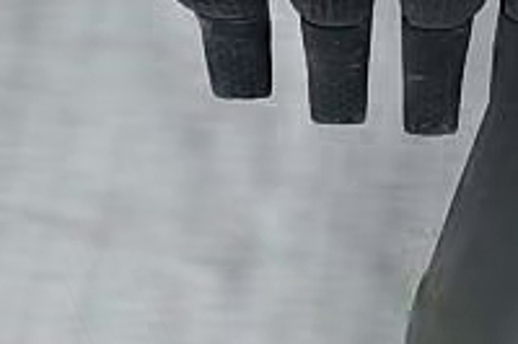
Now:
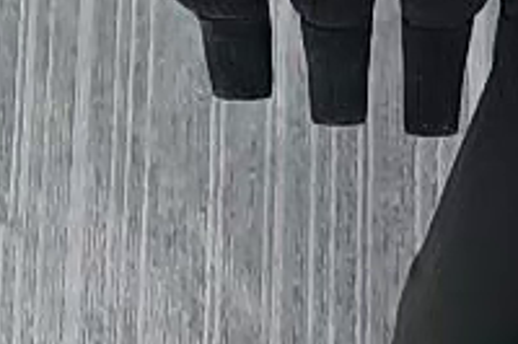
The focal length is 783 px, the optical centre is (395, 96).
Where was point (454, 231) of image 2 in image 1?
on the gripper
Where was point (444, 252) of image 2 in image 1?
on the gripper
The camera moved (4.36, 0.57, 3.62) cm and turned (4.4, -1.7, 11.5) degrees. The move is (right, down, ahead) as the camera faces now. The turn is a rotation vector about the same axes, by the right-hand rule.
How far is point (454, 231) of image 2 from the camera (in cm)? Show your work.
Match in image 1: it moves with the camera, so can't triangulate
Depth by eye ≈ 8.6 cm
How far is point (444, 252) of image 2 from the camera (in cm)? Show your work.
Match in image 1: it moves with the camera, so can't triangulate
Depth by eye ≈ 8.8 cm
